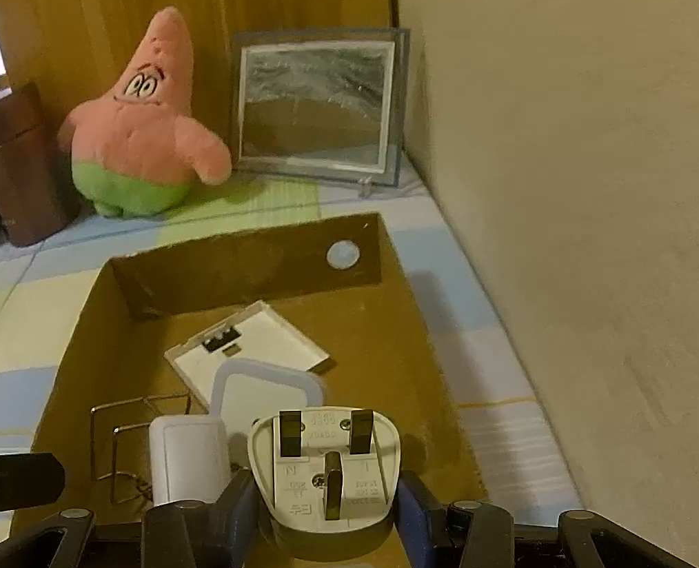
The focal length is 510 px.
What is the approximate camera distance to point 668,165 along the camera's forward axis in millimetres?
169

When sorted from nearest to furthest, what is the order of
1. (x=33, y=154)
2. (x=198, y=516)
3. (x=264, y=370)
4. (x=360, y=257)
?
1. (x=198, y=516)
2. (x=264, y=370)
3. (x=360, y=257)
4. (x=33, y=154)

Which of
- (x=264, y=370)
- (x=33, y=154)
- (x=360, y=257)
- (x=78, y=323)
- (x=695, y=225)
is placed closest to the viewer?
(x=695, y=225)

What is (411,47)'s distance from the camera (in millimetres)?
554

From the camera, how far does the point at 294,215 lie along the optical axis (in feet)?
1.770

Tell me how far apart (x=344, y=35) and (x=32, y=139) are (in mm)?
385

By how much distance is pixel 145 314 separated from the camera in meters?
0.400

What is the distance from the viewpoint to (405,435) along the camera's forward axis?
296mm

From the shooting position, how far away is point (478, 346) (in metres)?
0.363

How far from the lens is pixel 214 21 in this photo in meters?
0.563

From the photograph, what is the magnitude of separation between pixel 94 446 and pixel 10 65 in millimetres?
557

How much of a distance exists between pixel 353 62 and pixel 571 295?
14.74 inches

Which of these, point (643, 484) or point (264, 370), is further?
point (264, 370)

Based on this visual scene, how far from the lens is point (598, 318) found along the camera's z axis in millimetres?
238

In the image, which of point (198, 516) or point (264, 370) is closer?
point (198, 516)

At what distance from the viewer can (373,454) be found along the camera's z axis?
136mm

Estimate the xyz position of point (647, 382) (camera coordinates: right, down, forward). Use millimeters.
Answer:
(131, 38, 195)

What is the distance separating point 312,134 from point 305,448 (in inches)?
19.23

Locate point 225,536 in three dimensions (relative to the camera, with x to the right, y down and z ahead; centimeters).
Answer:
(-2.3, 4.7, 8.7)

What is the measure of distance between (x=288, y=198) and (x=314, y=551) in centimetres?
48.6

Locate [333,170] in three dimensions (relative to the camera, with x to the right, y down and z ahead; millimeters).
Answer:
(-17, -128, 573)

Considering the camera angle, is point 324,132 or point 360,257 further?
point 324,132

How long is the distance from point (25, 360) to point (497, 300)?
0.404 m
